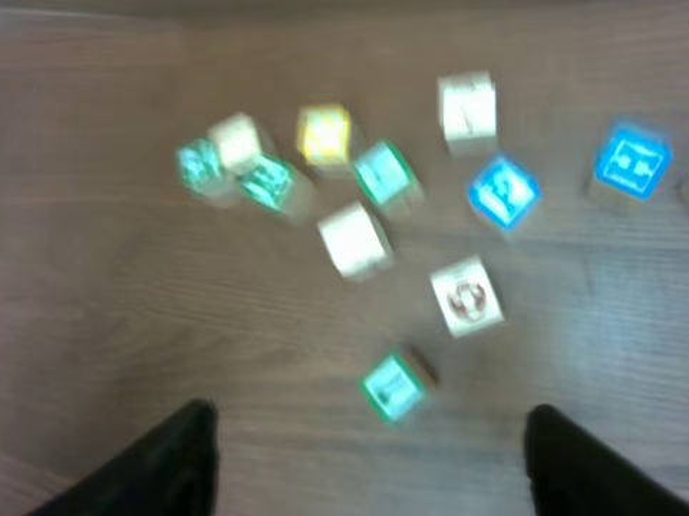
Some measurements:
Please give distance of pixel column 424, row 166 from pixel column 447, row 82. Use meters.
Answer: 0.060 m
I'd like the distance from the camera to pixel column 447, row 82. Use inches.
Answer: 12.0 in
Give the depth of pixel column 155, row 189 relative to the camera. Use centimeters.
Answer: 38.6 cm
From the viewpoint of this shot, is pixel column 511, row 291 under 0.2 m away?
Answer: No
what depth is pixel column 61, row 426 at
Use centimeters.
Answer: 38.0 cm
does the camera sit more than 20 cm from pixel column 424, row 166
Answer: Yes
